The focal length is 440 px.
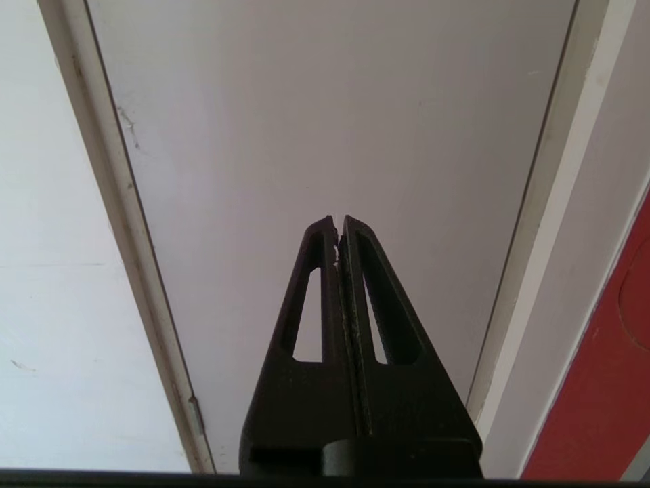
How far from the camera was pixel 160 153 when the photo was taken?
54.7 centimetres

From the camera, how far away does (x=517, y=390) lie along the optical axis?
762 mm

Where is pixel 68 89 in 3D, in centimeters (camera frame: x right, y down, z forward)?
(-28.7, -17.4, 47.6)

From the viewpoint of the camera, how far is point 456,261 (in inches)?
25.89

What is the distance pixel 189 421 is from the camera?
33.56 inches

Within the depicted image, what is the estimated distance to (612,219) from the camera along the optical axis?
0.578 m

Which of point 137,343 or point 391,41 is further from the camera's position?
point 137,343

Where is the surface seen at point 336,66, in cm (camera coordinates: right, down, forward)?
(1.3, -20.1, 50.1)

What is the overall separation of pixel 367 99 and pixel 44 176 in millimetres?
411

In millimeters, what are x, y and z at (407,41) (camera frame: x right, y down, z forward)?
(90, -223, 490)

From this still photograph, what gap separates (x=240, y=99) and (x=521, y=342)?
552 millimetres

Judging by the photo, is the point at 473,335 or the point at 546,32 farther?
the point at 473,335

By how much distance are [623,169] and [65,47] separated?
0.657 metres

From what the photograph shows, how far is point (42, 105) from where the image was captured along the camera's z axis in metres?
0.481

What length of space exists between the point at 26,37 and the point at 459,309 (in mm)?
674

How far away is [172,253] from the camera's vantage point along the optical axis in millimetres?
631

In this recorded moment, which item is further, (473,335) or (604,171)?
(473,335)

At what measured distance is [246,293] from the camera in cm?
67.8

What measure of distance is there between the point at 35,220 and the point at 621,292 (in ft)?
2.575

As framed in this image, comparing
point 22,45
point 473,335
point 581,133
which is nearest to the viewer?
point 22,45

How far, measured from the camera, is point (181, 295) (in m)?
0.676

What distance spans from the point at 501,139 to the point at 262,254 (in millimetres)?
351

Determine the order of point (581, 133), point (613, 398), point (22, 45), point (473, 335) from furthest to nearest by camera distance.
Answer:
point (473, 335), point (613, 398), point (581, 133), point (22, 45)
